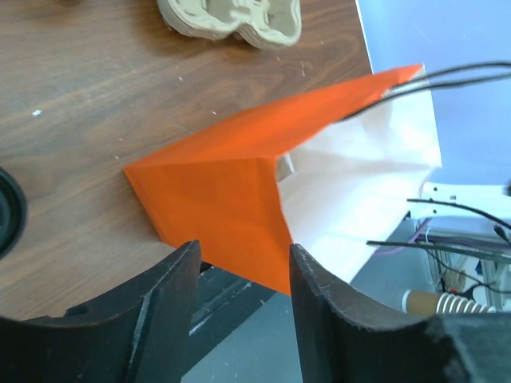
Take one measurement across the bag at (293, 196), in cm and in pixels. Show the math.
Physical span ≈ 32.9 cm
Endpoints: (159, 234), (439, 155)
Span in the image = √((439 - 159)² + (234 - 155)²) = 291 px
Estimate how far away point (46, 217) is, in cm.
32.8
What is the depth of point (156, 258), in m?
0.405
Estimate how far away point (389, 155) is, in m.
0.354
